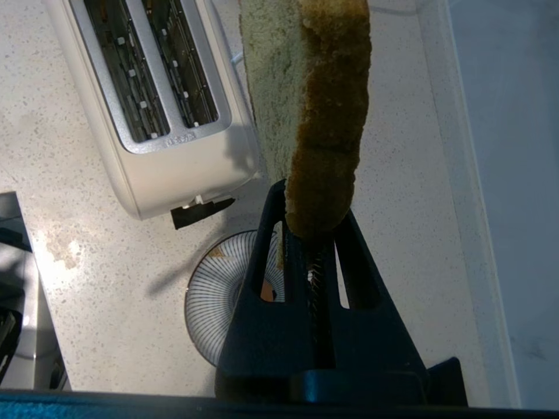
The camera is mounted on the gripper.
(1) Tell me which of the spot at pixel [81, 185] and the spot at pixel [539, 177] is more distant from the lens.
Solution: spot at pixel [539, 177]
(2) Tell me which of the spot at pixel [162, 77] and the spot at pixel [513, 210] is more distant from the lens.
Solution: spot at pixel [513, 210]
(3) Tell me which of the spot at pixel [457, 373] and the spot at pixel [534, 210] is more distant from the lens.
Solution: spot at pixel [457, 373]
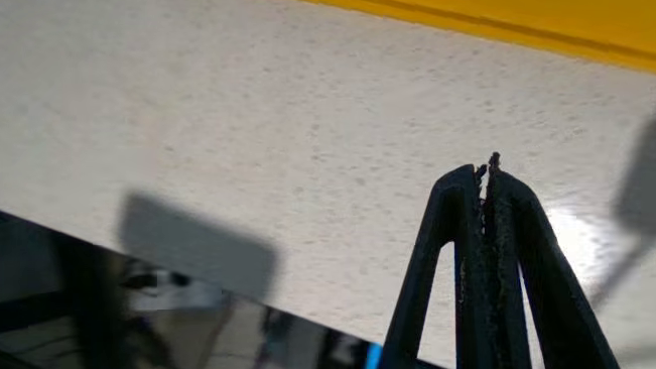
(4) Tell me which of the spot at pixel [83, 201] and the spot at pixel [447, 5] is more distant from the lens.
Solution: spot at pixel [83, 201]
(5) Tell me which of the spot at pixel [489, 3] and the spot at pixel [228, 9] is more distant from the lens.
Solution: spot at pixel [228, 9]
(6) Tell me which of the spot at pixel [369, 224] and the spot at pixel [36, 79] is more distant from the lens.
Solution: spot at pixel [36, 79]
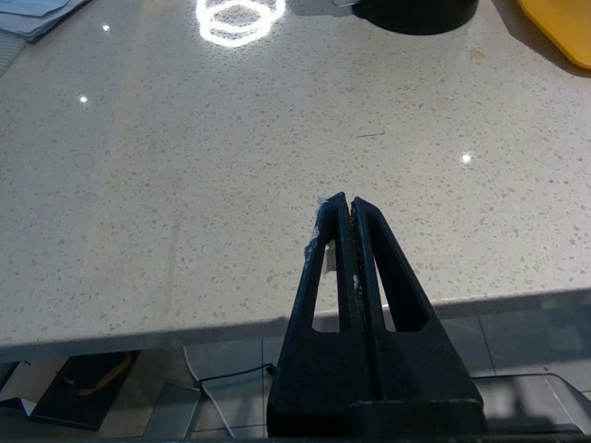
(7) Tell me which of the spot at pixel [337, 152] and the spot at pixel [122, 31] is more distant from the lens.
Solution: spot at pixel [122, 31]
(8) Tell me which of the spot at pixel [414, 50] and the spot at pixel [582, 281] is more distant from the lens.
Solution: spot at pixel [414, 50]
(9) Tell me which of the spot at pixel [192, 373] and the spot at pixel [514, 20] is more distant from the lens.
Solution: spot at pixel [192, 373]
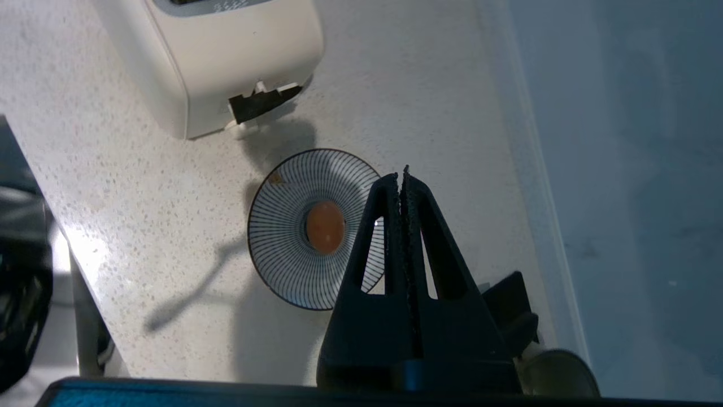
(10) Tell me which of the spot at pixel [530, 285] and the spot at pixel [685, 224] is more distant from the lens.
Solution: spot at pixel [530, 285]
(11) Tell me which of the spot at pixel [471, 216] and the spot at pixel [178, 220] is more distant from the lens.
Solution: spot at pixel [471, 216]
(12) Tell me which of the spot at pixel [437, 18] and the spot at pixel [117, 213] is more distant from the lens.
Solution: spot at pixel [437, 18]
